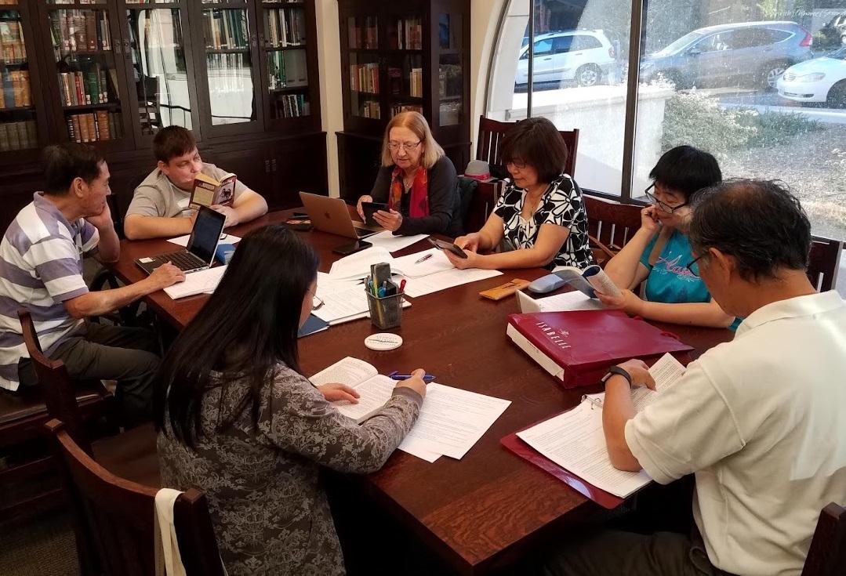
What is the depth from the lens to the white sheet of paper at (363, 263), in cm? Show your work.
Opposite edges: (330, 276), (390, 253)
True span across the line of sight ≈ 21.9 cm
Apparent span = sqrt((390 - 330)^2 + (276 - 253)^2) = 64 px
Focal length ≈ 700 px
Depth = focal length * true span / apparent span = 700 * 21.9 / 64 = 239.5 cm
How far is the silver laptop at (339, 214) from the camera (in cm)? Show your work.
Opposite edges: (305, 212), (378, 230)
True span across the line of sight ≈ 29.0 cm
Apparent span = sqrt((378 - 305)^2 + (230 - 212)^2) = 75 px
Depth = focal length * true span / apparent span = 700 * 29.0 / 75 = 270.7 cm
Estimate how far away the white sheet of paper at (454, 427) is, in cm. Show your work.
Opposite edges: (466, 390), (431, 462)
True span across the line of sight ≈ 16.1 cm
Apparent span = sqrt((466 - 431)^2 + (462 - 390)^2) = 80 px
Depth = focal length * true span / apparent span = 700 * 16.1 / 80 = 140.9 cm
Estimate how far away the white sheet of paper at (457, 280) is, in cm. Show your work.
Opposite edges: (405, 293), (501, 272)
True span across the line of sight ≈ 31.3 cm
Apparent span = sqrt((501 - 405)^2 + (293 - 272)^2) = 98 px
Depth = focal length * true span / apparent span = 700 * 31.3 / 98 = 223.6 cm
